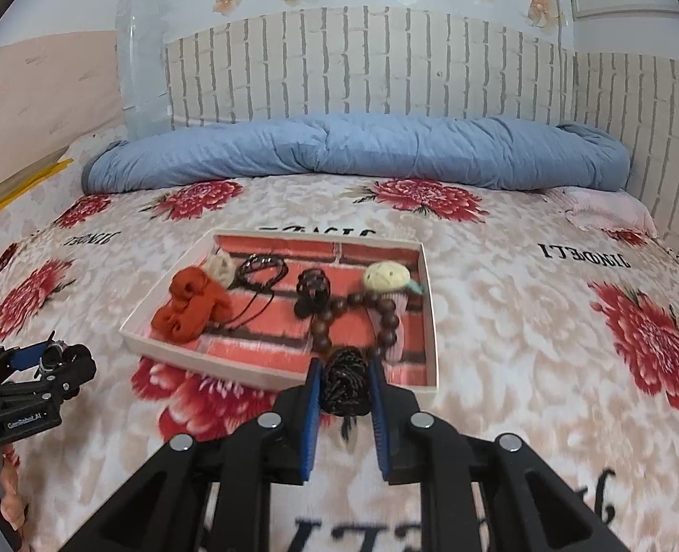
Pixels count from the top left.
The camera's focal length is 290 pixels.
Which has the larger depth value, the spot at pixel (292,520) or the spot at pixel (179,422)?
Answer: The spot at pixel (179,422)
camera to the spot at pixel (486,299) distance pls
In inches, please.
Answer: 13.2 inches
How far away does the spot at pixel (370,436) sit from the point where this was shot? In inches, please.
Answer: 8.4 inches
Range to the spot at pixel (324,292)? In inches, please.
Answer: 12.2 inches
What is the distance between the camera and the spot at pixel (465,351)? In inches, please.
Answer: 10.8 inches
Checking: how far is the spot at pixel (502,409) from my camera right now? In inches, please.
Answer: 8.4 inches
